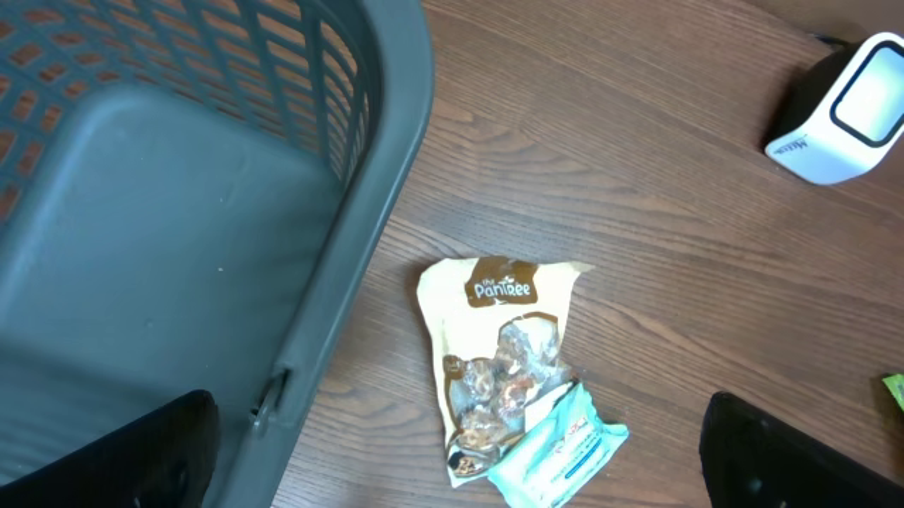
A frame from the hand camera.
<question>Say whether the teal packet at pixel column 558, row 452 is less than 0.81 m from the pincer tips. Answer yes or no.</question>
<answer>Yes</answer>
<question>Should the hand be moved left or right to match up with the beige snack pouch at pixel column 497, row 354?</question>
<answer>Right</answer>
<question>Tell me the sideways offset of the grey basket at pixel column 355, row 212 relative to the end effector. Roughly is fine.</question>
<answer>Left by 3 cm</answer>
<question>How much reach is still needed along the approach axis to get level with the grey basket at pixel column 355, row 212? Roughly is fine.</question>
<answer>7 cm</answer>
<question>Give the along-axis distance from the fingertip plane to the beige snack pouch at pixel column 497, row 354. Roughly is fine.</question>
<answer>26 cm</answer>
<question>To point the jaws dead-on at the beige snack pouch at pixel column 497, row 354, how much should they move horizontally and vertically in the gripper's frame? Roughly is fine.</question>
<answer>Right by 4 cm, down by 19 cm</answer>
